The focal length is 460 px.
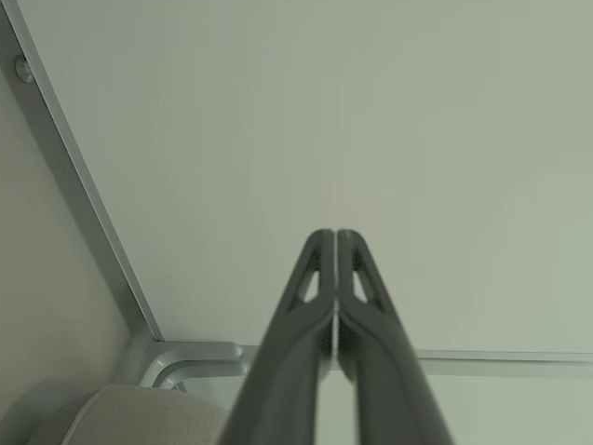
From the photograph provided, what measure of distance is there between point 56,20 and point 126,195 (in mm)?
253

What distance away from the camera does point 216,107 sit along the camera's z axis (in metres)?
0.597

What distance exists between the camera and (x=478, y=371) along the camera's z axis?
85.7 centimetres

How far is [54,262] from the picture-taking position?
725 millimetres

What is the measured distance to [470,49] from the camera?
1.662 ft

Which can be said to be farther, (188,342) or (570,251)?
(188,342)

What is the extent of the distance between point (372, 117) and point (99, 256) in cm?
55.9

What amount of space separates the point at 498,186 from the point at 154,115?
476mm

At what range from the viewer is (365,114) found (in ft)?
1.880

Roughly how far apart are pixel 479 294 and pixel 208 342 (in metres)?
0.513

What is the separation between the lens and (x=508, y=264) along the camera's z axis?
690 millimetres

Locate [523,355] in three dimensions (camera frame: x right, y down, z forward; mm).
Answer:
(423, 247, 820)

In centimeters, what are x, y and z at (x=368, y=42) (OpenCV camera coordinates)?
(8.4, -20.9, 52.0)

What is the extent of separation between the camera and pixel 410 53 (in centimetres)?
52.0

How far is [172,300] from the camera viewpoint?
83.6 cm

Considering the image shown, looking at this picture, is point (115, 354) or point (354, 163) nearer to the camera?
point (354, 163)

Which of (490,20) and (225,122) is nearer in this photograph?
(490,20)

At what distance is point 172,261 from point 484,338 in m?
0.565

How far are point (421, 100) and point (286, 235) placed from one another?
29.0 centimetres

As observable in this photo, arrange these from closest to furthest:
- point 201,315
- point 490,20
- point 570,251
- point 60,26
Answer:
point 490,20 → point 60,26 → point 570,251 → point 201,315

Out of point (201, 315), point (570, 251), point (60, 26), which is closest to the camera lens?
point (60, 26)

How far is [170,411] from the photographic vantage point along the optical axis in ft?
2.127

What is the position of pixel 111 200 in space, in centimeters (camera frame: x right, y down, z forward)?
(-28.3, -3.4, 71.4)
